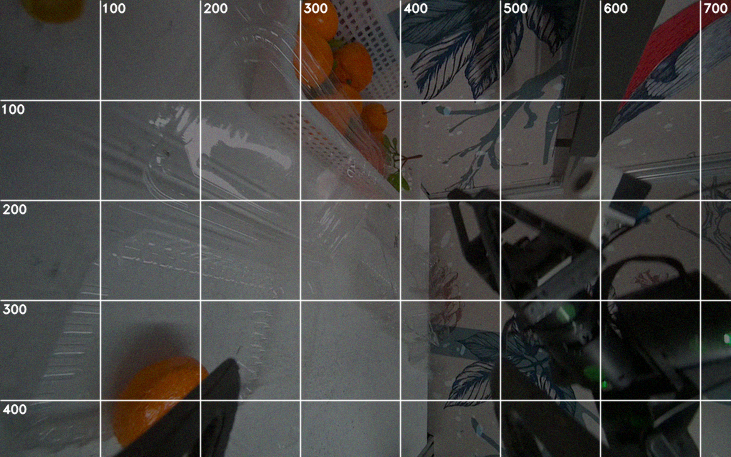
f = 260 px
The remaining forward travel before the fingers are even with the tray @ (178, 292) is 114 millimeters.
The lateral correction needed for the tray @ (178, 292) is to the left.
